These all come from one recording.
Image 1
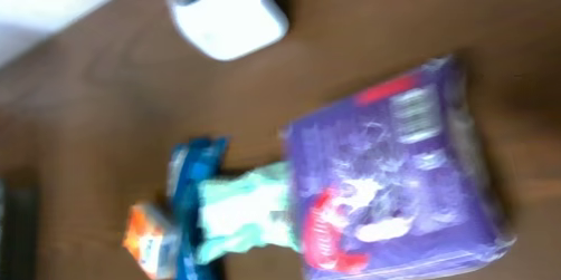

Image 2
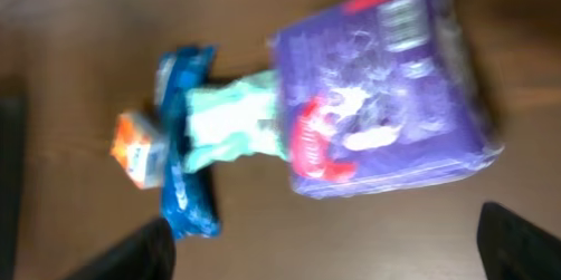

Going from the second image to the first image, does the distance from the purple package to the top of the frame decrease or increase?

increase

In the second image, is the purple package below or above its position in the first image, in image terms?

above

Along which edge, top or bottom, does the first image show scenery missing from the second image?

top

